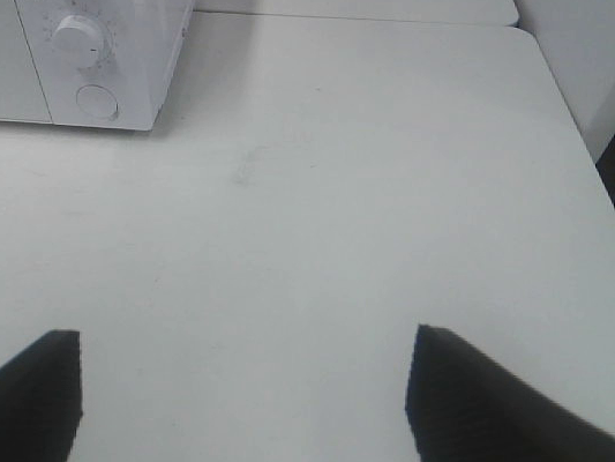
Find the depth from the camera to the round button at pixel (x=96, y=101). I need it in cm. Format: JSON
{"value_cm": 50.5}
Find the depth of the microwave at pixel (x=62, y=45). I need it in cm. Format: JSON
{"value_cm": 44.7}
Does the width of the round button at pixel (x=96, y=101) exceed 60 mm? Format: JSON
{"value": false}
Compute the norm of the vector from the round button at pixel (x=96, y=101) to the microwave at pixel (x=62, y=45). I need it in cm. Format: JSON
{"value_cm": 6.6}
